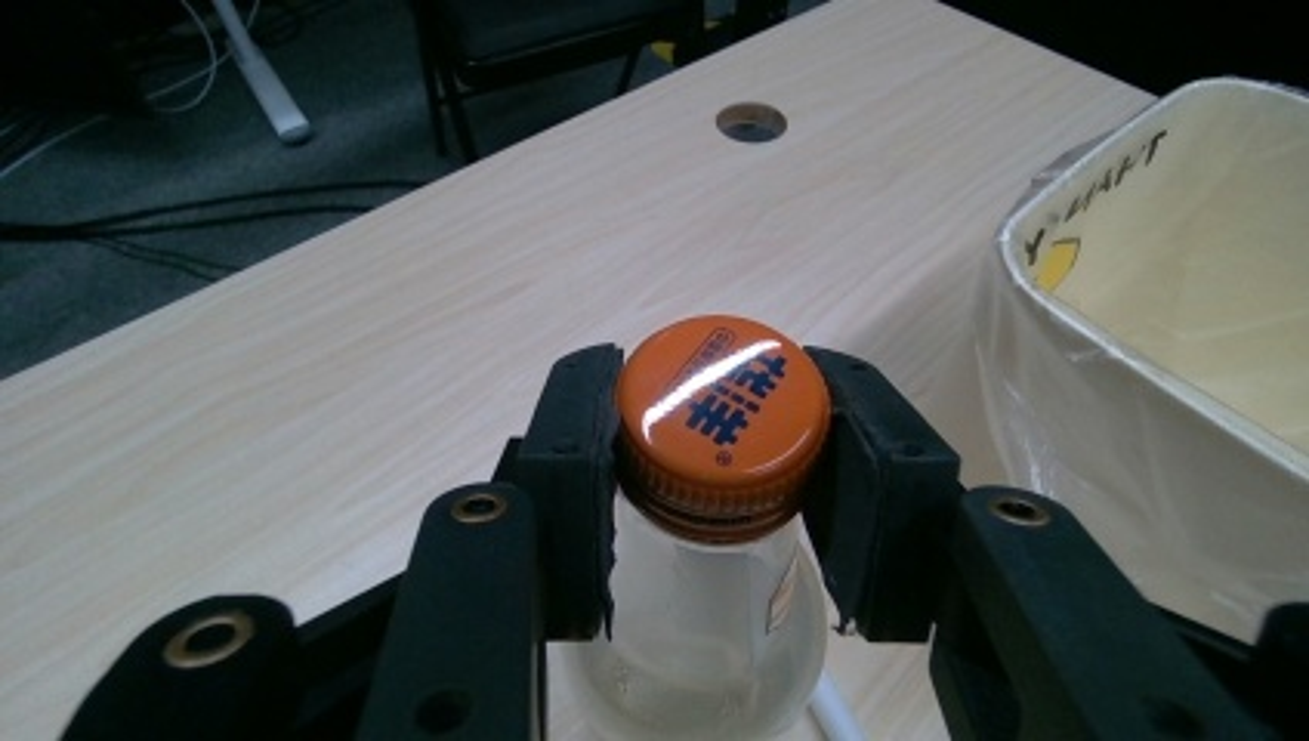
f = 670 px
Q1. How much is the width of the orange cap?
A1. 0.026 m.

